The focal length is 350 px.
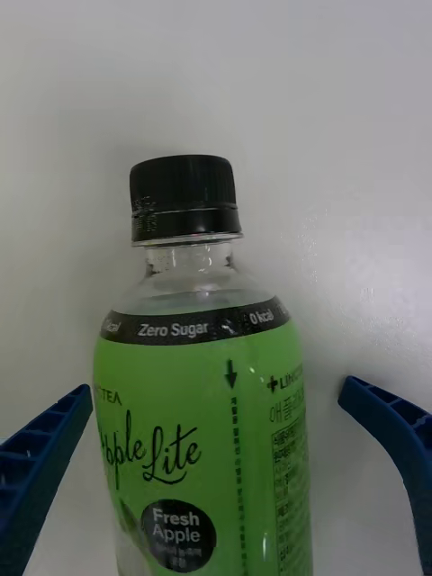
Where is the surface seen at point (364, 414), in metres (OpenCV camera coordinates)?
(0.053, 0.045, 0.126)

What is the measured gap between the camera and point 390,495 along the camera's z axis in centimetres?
14.1

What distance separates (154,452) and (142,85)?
0.126 meters

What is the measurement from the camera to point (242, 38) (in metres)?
0.125

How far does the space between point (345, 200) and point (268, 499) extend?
0.100m

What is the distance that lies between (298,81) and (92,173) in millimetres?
85

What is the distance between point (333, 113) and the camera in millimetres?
124

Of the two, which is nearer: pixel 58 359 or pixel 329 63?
pixel 329 63

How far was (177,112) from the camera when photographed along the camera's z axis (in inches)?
5.18

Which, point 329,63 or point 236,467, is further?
point 329,63

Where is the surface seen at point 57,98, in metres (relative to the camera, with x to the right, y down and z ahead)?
(-0.062, -0.075, 0.138)

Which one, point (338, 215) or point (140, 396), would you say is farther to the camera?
point (338, 215)

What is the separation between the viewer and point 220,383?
0.078 meters

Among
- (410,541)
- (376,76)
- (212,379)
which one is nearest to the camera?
(212,379)

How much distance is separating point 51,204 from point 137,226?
0.072 m

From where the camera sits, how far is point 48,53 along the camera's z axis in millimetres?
136

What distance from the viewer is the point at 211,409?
78 mm

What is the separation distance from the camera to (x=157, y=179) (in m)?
0.089

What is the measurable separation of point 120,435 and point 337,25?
0.476ft

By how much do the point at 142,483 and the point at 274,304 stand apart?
0.055 metres

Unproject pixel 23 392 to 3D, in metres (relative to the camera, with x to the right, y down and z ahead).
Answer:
(-0.087, 0.047, 0.159)

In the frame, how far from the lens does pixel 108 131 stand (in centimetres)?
13.6

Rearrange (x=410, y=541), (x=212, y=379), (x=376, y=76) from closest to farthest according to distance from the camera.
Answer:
(x=212, y=379), (x=376, y=76), (x=410, y=541)
